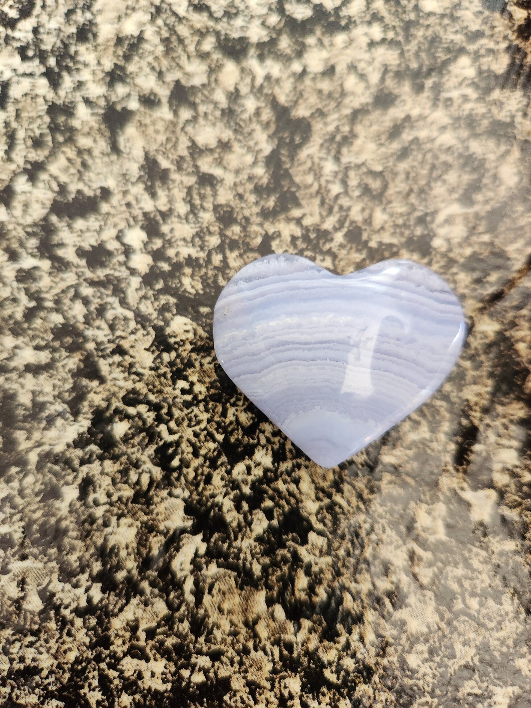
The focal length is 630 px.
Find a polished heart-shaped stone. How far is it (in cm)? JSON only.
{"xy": [337, 347], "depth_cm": 10.6}
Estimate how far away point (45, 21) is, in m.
0.112
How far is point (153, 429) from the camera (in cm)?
10.7
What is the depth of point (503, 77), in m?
0.111
